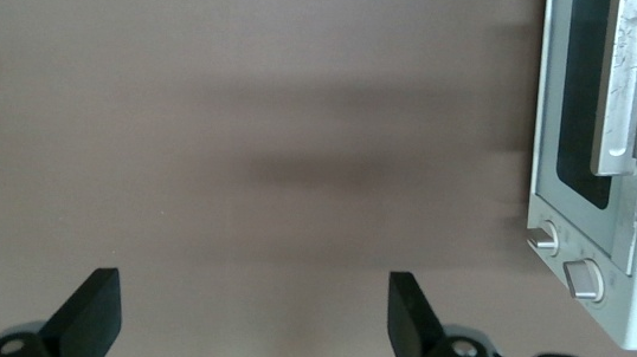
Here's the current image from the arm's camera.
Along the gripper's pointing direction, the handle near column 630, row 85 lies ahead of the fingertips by 17.6 cm.
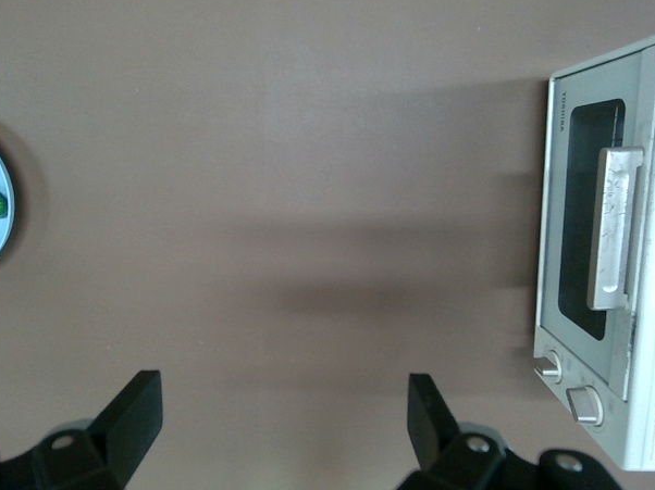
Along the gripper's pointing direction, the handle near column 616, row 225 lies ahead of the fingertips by 18.6 cm.
